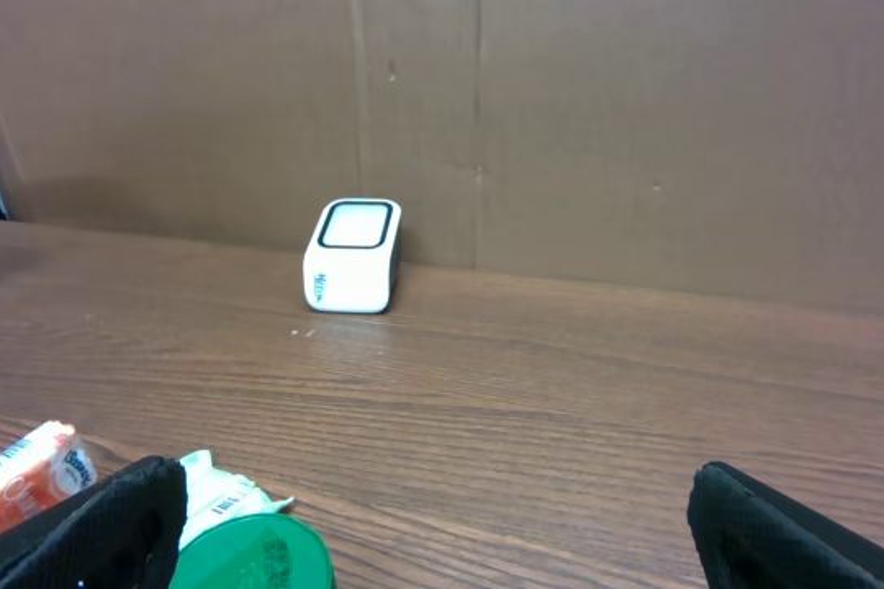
Query: The gripper needs to line up with the orange Kleenex pack; what side-to-side move does that take in inches? No need to be exact.
Result: 7 inches to the left
Query: Would moving the gripper 3 inches in its pointing direction leave it still before the orange Kleenex pack? Return a boolean.
Result: true
